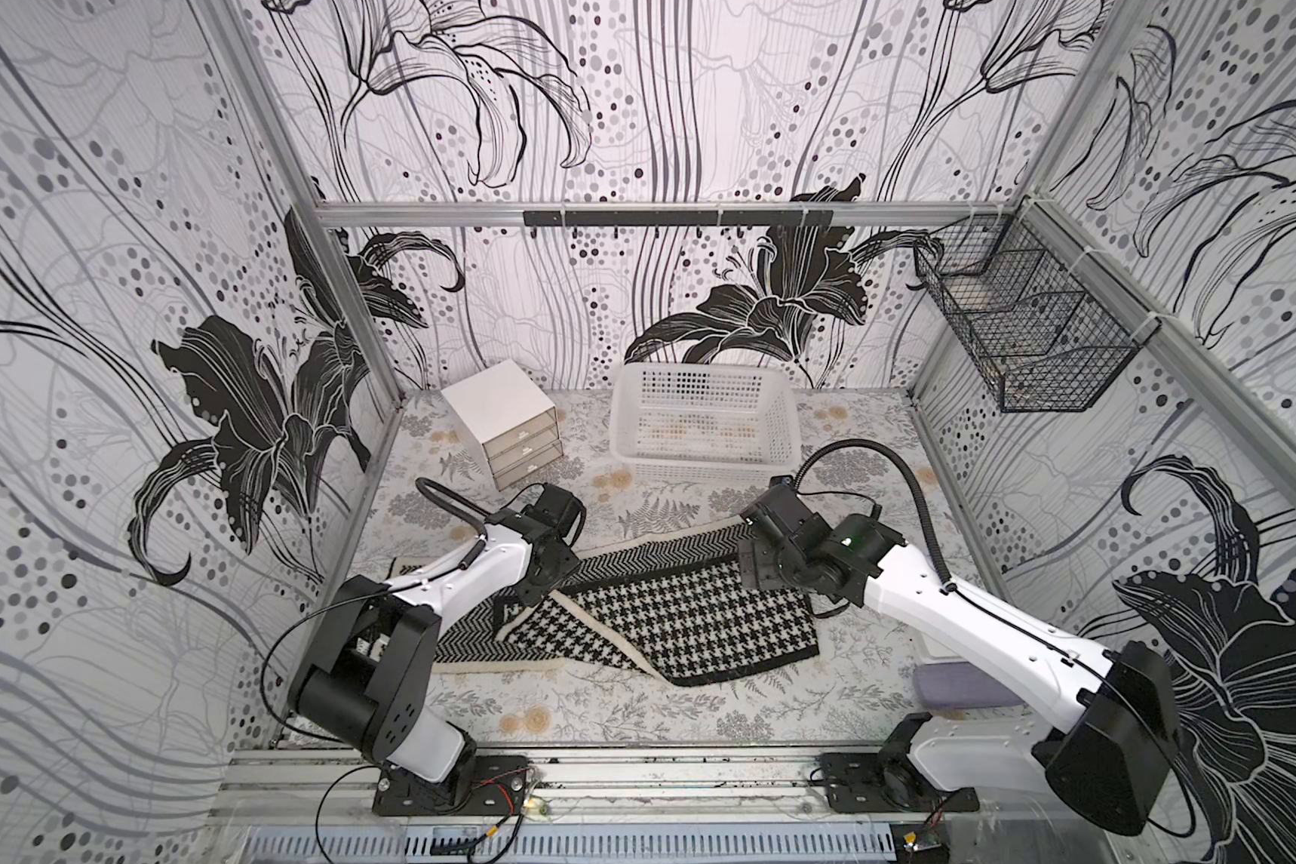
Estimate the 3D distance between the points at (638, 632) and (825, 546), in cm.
40.6
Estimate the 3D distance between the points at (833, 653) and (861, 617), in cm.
8.5
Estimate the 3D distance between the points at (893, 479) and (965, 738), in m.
0.58
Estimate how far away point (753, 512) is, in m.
0.63
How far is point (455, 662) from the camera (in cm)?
86.3
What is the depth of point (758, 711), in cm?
81.6
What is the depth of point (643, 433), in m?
1.15
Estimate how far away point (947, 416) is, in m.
1.18
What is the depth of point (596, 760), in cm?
78.5
